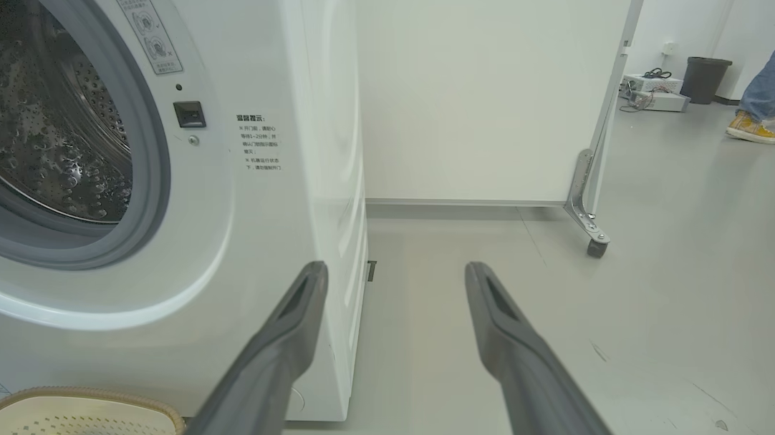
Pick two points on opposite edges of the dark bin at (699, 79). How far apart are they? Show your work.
True size: about 23.2 cm
Endpoints: (684, 76), (719, 83)
Size in pixels = sqrt((719 - 684)^2 + (83 - 76)^2) = 36 px
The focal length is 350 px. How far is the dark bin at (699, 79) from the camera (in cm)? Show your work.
Depth = focal length * true size / size in pixels = 350 * 23.2 / 36 = 225.6 cm
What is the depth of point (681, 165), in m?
1.484
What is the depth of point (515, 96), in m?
0.867
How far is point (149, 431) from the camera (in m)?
0.467
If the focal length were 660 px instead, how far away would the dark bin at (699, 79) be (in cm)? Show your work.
Depth = focal length * true size / size in pixels = 660 * 23.2 / 36 = 425.3 cm
